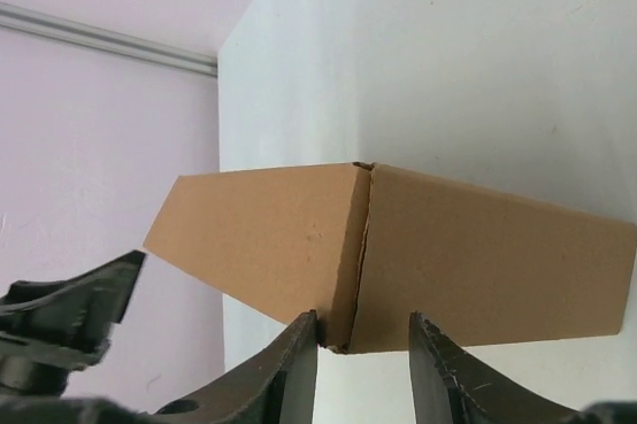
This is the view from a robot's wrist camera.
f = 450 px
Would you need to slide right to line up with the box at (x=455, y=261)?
yes

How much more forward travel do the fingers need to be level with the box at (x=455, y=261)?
1in

